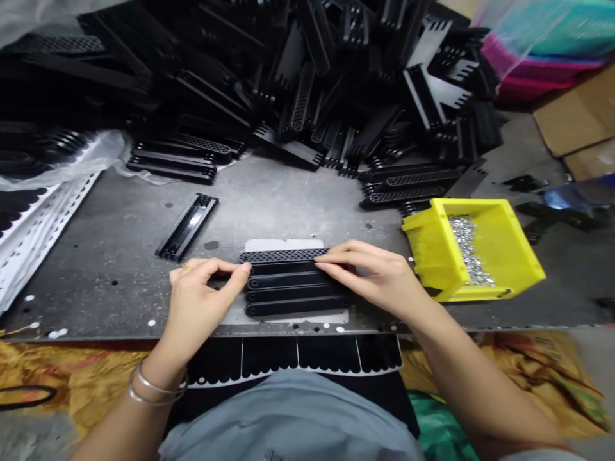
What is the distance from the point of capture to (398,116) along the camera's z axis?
369mm

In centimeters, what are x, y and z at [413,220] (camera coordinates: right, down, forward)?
(16.1, -2.0, 35.6)

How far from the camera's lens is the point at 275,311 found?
0.811 feet

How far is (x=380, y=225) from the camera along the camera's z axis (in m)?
0.369

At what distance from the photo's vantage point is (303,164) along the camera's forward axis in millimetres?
374

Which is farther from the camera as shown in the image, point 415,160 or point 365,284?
point 415,160

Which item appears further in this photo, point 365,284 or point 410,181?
point 410,181

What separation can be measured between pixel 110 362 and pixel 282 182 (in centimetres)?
48.3

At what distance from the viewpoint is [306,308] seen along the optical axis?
0.261m

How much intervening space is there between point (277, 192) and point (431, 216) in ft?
0.745

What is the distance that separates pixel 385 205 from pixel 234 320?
335 millimetres

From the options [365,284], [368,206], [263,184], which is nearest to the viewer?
[365,284]

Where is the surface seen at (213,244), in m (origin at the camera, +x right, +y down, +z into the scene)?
(-0.141, 0.028, 0.281)

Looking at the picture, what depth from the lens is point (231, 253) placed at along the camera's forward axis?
28.3 cm

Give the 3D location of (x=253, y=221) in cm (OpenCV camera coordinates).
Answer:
(-8.7, -1.8, 30.9)

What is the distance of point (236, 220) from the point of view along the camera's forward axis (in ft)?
0.996

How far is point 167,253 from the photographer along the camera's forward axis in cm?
24.6

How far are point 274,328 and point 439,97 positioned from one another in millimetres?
513

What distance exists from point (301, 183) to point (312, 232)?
0.117 meters

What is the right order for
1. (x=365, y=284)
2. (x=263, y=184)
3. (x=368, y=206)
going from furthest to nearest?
(x=368, y=206)
(x=263, y=184)
(x=365, y=284)

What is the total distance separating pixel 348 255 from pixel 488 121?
16.66 inches

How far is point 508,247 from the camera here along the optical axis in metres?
0.332
